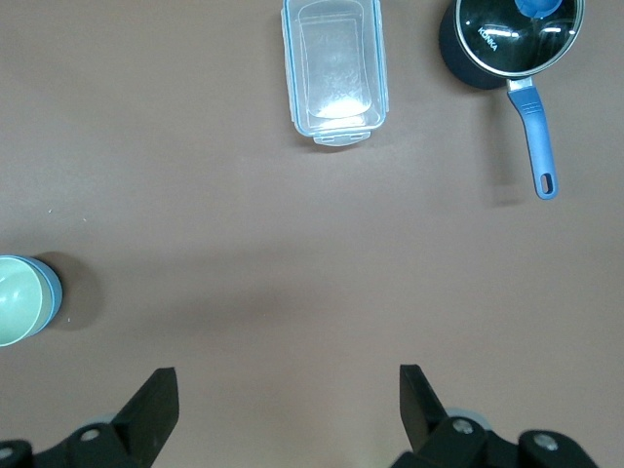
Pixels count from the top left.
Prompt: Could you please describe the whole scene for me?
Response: A plain greyish-beige surface is seen from above, with a clear container near the top and a dark blue pan with a glass lid at the top right. A light green and blue cup or bowl is partly visible at the left edge. Two black gripper fingers reach in from the bottom, and the middle of the surface is empty.

Prompt: How far is the surface at (502, 261) from me, looking through this camera? Roughly is fine.
Response: In this image, the depth of the surface at (502, 261) is roughly 62 cm.

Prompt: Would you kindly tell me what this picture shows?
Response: It shows a lidded pan, a clear container with blue edges and a green and blue cup or bowl on a plain surface, with black gripper fingers at the bottom.

Prompt: How much distance separates the camera from the green bowl at pixel (18, 301)? Roughly is fine.
Response: The distance from the camera to the green bowl at pixel (18, 301) is 62 cm.

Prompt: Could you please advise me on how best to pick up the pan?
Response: Please grip it by its long handle and keep it level so that the lid doesn't slide off.

Prompt: Camera-to-surface at (165, 232) range? Roughly is fine.
Response: The photo places the surface at (165, 232) at a depth of 62 cm.

